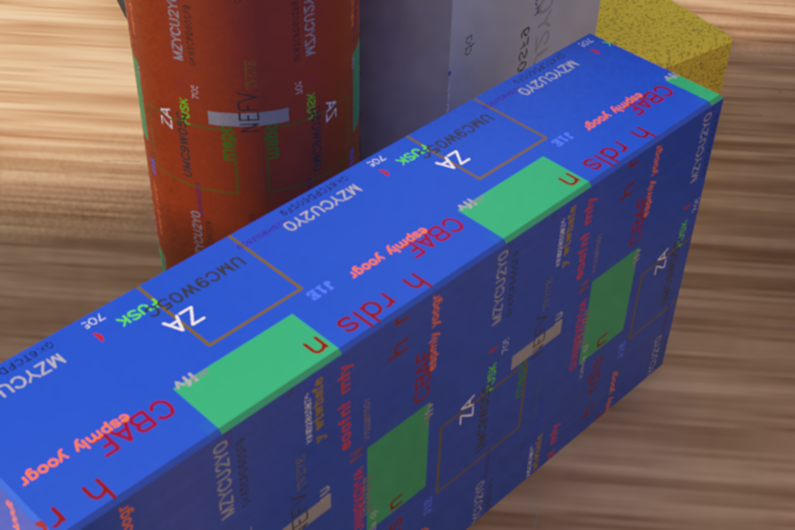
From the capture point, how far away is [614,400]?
0.310m

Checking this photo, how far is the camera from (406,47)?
29.5cm

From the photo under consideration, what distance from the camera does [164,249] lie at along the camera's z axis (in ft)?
1.022

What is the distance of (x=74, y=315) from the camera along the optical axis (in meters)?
0.334

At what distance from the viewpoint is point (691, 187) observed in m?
0.280

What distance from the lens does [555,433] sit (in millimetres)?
292

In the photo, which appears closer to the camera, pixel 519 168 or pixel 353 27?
pixel 519 168

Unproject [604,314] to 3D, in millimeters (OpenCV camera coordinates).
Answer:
(47, 11, 279)

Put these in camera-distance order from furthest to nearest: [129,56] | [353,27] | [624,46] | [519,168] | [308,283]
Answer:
[129,56] → [624,46] → [353,27] → [519,168] → [308,283]

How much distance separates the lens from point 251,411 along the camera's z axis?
0.195m

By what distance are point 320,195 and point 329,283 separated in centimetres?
2.6

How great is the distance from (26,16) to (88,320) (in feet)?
0.916

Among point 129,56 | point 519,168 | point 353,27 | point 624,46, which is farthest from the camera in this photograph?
point 129,56

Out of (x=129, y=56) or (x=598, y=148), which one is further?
(x=129, y=56)

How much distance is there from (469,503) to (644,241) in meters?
0.071

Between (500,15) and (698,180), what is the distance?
64mm

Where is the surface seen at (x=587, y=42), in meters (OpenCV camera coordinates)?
(0.044, -0.052, 0.284)

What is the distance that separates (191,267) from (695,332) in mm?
165

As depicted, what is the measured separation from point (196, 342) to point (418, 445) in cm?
5.8

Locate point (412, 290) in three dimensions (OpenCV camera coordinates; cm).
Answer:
(0.3, 0.4, 21.7)

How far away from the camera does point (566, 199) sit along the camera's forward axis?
23.9cm

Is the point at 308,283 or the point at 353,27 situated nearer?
the point at 308,283

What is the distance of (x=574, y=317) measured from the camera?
10.53 inches
